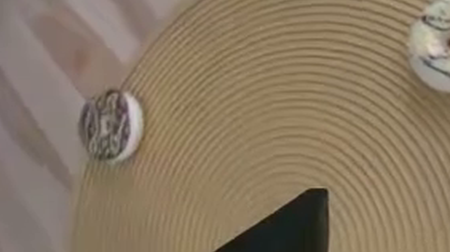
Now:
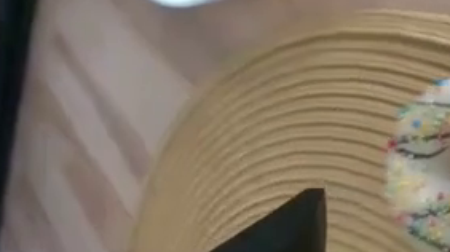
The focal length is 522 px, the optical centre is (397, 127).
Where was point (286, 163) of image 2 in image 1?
[298, 29]
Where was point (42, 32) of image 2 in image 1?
out of view
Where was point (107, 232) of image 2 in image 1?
[86, 75]
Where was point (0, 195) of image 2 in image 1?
out of view
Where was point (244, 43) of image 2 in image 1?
out of view
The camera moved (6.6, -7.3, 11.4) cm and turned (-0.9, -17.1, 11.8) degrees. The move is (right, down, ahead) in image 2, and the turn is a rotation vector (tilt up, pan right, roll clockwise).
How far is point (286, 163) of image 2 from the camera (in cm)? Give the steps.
Same point in image 1: (298, 29)
Lens distortion: small
With the camera's turn undone = (298, 29) rotated by (0.9, 17.1, -11.8) degrees = (435, 28)
Parallax in x = 435 − 286 = 149 px
Pixels from centre = 435 − 397 = 38 px
Depth = (focal length × move right − pixels from centre × move ahead) ÷ parallax = (522 × 6.6 − 38 × 11.4) ÷ 149 = (3445.2 − 433.2) ÷ 149 = 3012 ÷ 149 = 20.2 cm
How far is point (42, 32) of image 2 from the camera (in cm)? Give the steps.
Same point in image 1: out of view, so can't triangulate
Depth by eye ≈ 39.5 cm
